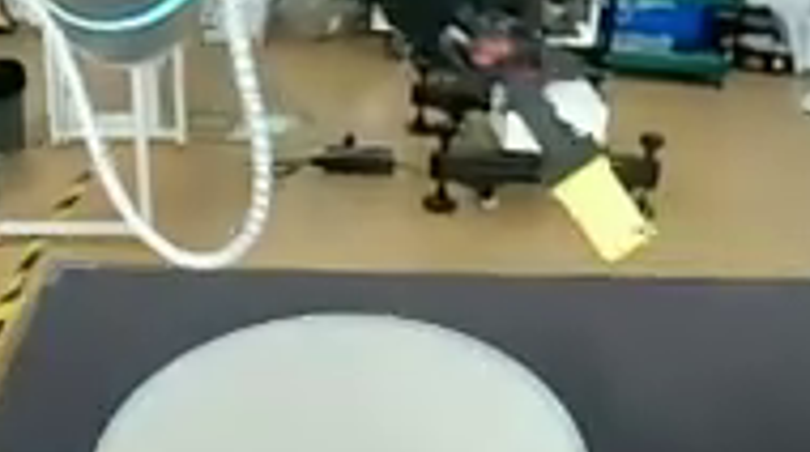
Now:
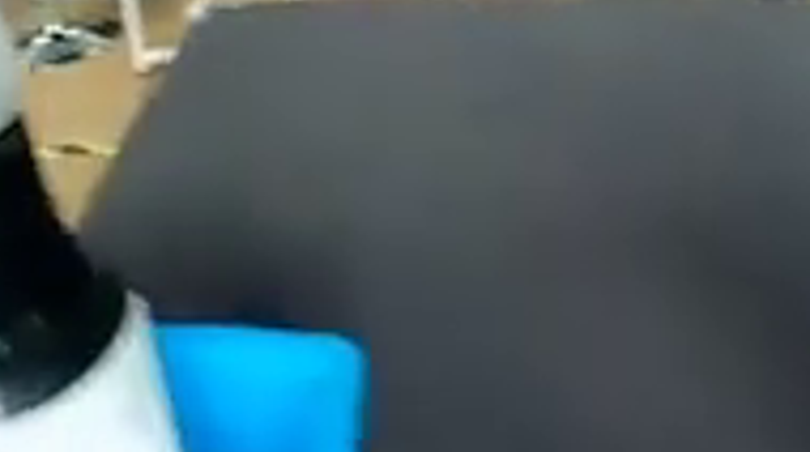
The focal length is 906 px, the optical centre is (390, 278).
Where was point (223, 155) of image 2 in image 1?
[74, 446]
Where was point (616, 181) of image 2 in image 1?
out of view
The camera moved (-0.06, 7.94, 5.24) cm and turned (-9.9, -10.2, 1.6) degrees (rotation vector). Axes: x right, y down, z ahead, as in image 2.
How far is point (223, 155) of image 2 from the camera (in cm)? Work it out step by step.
Same point in image 1: (74, 446)
Lens distortion: too large to triangulate
Depth ≈ 48.3 cm
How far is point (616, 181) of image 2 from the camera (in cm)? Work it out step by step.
Same point in image 1: out of view, so can't triangulate
Depth ≈ 44.1 cm
